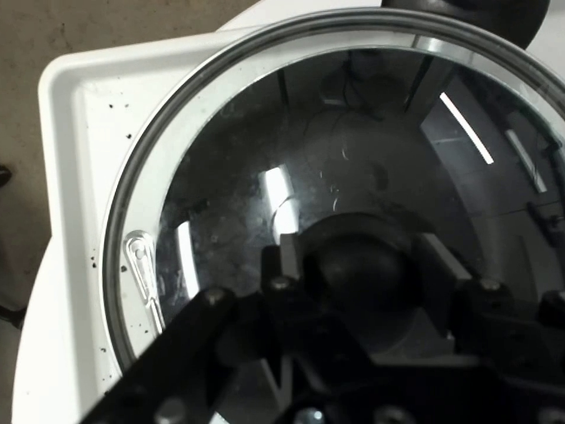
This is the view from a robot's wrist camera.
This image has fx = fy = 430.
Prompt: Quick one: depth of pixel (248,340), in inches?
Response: 4.6

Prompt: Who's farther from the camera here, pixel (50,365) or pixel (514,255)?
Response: pixel (50,365)

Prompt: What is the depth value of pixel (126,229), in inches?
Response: 9.1

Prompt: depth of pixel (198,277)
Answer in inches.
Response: 8.7

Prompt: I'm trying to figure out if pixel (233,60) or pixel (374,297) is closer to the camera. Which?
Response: pixel (374,297)

